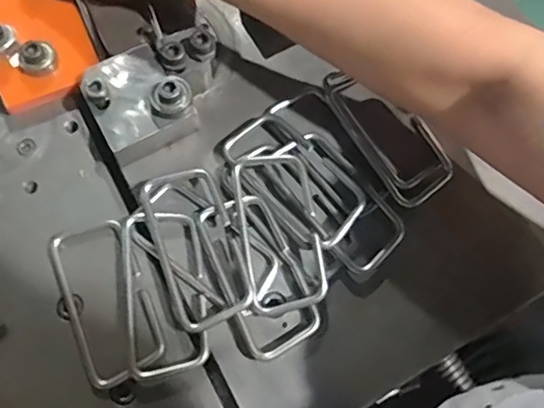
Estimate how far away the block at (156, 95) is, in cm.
39.1
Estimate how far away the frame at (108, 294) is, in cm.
35.3
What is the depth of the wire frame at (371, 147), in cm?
39.5
